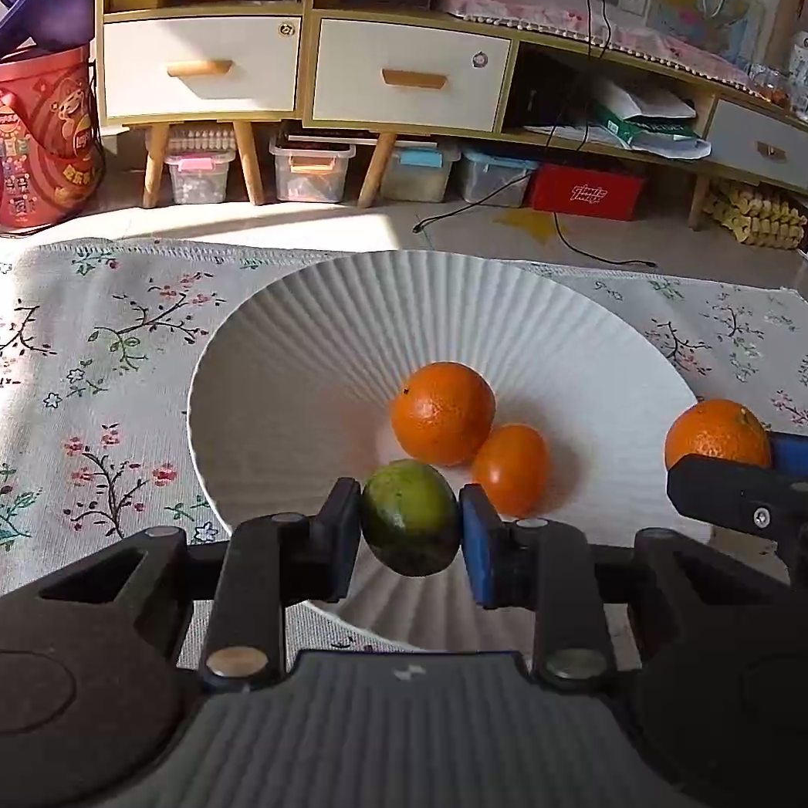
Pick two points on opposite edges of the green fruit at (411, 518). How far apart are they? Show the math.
Actual span ≈ 3.1 cm
Edge pixels: (411, 459), (411, 577)
Apparent span = 577 - 459 = 118 px
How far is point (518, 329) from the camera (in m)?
0.282
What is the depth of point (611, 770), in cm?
4.2
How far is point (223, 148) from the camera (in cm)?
103.4
